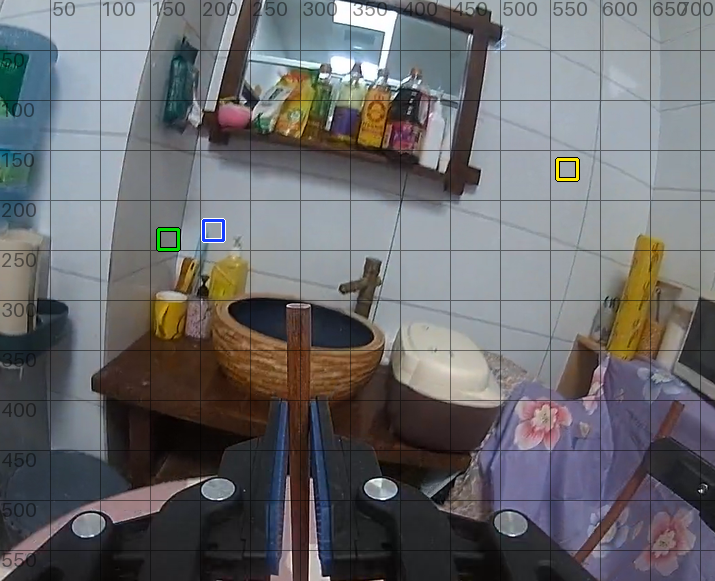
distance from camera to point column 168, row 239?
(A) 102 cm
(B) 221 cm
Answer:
(A) 102 cm
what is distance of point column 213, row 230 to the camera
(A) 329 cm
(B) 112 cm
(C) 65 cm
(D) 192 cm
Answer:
(B) 112 cm
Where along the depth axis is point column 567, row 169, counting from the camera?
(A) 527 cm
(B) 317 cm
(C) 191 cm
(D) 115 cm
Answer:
(D) 115 cm
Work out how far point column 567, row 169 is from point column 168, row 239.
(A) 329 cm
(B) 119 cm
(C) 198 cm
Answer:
(B) 119 cm
